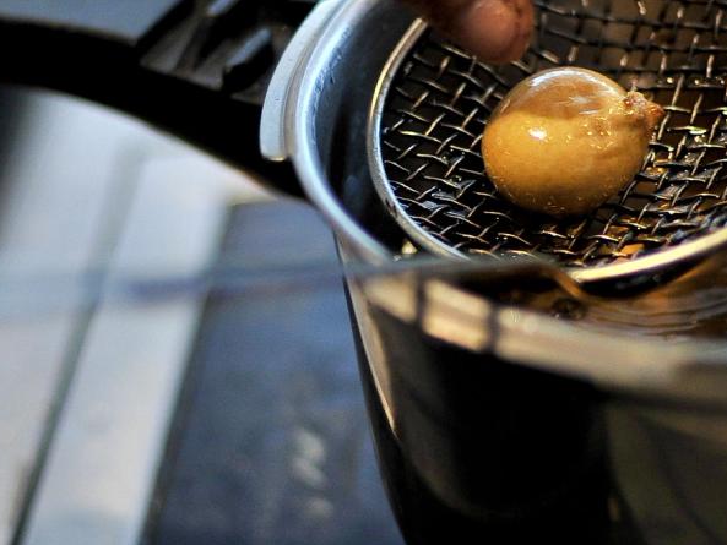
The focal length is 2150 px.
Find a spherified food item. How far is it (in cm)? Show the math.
Location: (567, 140)
Edges: (486, 165), (661, 112)
Size in the image = sqrt((661 - 486)**2 + (165 - 112)**2) = 183 px
Actual size ~ 3.0 cm
Depth = focal length * actual size / size in the image = 2150 * 3.0 / 183 = 35.2 cm
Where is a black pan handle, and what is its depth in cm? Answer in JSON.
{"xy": [108, 36], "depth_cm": 38.3}
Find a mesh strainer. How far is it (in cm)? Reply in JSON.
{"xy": [703, 48], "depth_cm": 37.4}
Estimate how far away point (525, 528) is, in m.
0.303
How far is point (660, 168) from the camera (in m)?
0.368
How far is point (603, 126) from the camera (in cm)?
35.0
